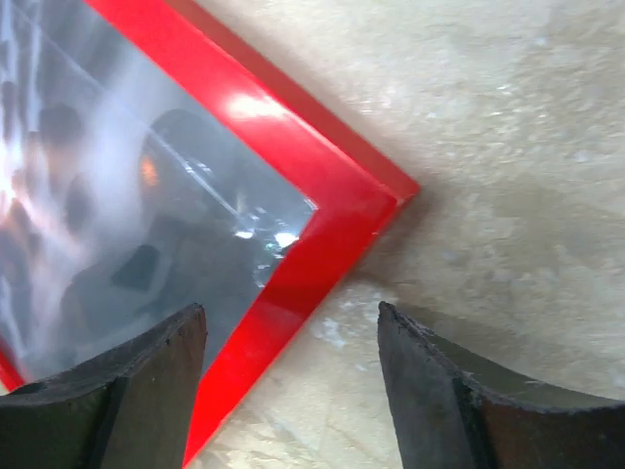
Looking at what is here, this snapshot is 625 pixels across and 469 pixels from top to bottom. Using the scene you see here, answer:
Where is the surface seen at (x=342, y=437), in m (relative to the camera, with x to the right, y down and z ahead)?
(0.013, 0.089, 0.184)

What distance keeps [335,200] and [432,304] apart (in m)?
0.050

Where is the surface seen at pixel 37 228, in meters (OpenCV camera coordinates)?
(-0.168, -0.004, 0.250)

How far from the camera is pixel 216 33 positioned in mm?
144

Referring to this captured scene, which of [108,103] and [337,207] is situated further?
[108,103]

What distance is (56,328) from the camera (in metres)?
0.275

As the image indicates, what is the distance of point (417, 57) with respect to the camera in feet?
0.416

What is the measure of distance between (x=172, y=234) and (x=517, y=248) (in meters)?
0.139

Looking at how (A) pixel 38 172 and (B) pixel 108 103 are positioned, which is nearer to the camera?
(B) pixel 108 103

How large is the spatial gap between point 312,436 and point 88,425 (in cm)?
14.9

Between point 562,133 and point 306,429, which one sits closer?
point 562,133

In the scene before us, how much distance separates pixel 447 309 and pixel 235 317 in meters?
0.087

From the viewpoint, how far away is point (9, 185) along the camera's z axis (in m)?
0.254

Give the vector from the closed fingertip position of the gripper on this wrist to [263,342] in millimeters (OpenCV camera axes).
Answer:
(-12, 15, 19)

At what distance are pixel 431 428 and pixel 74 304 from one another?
236mm

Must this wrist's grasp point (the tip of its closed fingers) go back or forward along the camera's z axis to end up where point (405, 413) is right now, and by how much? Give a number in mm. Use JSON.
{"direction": "back", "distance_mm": 37}

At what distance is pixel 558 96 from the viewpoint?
4.44 inches

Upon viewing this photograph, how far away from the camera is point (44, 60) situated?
0.661ft

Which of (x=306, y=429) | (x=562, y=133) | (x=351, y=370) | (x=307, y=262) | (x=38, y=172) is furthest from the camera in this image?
(x=38, y=172)

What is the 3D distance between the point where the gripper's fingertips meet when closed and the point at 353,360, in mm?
39

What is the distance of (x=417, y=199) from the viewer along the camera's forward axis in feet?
0.455

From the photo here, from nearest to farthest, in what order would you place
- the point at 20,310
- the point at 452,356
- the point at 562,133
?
the point at 452,356 < the point at 562,133 < the point at 20,310

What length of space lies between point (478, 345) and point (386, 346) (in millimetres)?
33

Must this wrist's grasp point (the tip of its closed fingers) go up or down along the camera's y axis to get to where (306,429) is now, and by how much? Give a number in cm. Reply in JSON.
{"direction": "down", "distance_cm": 6.2}

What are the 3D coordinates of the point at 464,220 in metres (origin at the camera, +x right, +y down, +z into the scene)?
(0.047, -0.004, 0.133)

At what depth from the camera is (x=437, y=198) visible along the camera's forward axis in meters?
0.135

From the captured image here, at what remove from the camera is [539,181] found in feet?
0.395
